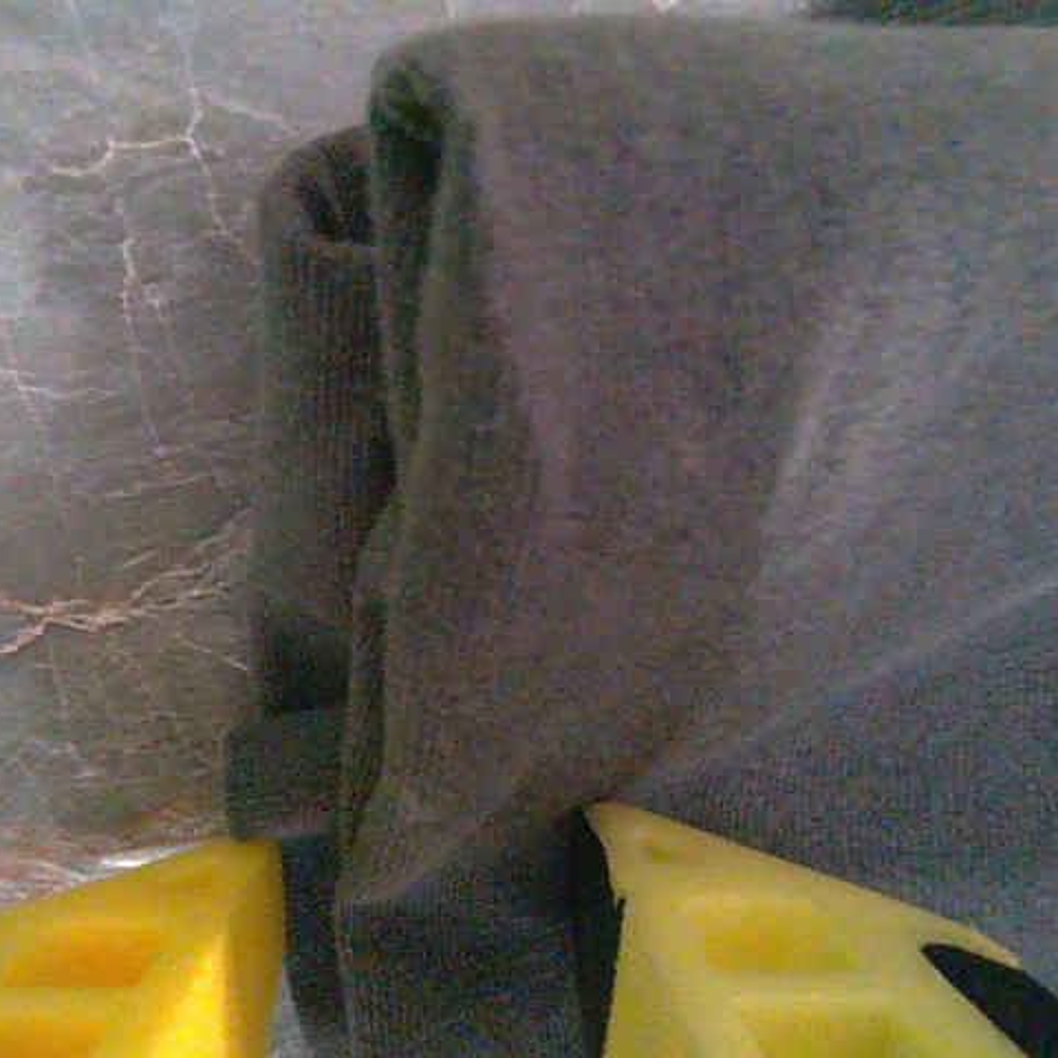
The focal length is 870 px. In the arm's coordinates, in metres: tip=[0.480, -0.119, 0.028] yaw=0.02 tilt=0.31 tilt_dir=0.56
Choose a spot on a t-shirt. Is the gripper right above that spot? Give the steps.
T-shirt: pixel (710, 441)
Going straight down, the gripper lands at: (423, 852)
Gap right in the image: about 0.027 m
Gap up in the image: about 0.044 m
Image right, in the arm's axes = (cos(yaw), sin(yaw)) = (cos(0.02), sin(0.02)) = (1.000, 0.020)
Image up, in the arm's axes = (-sin(yaw), cos(yaw)) = (-0.020, 1.000)
Move = gap right * image right + gap up * image up = 0.027 * (1.000, 0.020) + 0.044 * (-0.020, 1.000) = (0.026, 0.045) m
Goal = tip + move = (0.480, -0.119) + (0.026, 0.045) = (0.506, -0.074) m
Distance to move = sqrt(0.026^2 + 0.045^2) = 0.052 m
Lined up (within 0.02 m)? 0.052 >= 0.02, so no
